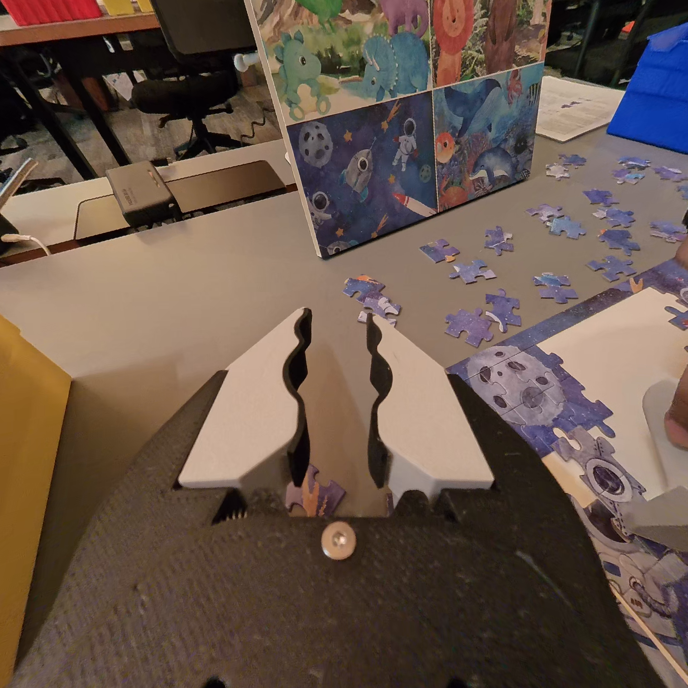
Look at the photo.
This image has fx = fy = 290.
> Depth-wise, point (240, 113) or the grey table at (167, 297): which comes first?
The grey table at (167, 297).
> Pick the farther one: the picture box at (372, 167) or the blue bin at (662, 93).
The blue bin.
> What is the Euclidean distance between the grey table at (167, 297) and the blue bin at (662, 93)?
Roughly 658 mm.
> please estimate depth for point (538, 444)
Roughly 180 mm.
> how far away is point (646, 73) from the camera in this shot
Roughly 380 mm.
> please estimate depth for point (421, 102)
Roughly 271 mm.
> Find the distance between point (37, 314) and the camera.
Roughly 263 mm.
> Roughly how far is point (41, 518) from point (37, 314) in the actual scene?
Roughly 195 mm.
